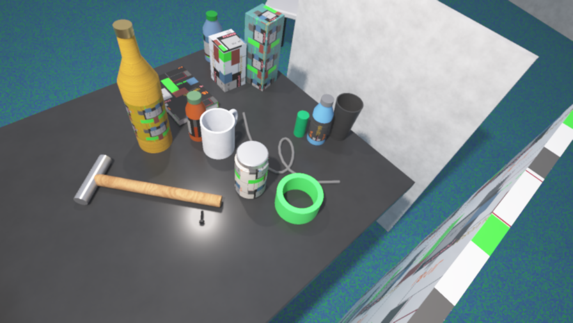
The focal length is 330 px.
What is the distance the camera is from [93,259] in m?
0.620

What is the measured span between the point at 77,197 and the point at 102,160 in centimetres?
9.4

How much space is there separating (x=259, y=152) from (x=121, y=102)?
44.1 centimetres

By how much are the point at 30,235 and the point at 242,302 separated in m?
0.420

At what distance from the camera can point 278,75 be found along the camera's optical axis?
0.996 m

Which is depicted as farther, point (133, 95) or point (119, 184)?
point (119, 184)

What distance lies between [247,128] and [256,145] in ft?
0.632

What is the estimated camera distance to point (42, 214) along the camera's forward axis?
25.93 inches

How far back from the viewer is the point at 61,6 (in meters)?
2.158

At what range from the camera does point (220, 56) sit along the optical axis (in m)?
0.843

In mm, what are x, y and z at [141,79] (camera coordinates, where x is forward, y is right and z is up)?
(623, -269, 152)

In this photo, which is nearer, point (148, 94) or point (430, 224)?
point (148, 94)

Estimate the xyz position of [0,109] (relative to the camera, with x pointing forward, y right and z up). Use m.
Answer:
(1.616, -1.378, 0.251)

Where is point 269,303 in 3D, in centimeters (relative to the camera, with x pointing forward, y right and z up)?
(61.3, -3.1, -25.9)

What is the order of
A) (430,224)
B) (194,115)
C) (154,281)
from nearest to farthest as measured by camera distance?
(154,281)
(194,115)
(430,224)

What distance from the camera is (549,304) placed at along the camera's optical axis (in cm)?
137.8

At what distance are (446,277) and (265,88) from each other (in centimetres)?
75.4

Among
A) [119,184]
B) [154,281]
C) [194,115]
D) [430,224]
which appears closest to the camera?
[154,281]

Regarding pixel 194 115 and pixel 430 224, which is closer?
pixel 194 115

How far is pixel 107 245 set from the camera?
639mm

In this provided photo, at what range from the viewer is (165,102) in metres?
0.847

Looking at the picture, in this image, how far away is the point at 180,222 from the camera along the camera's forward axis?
68.4cm

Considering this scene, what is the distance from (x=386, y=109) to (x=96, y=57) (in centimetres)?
167.2
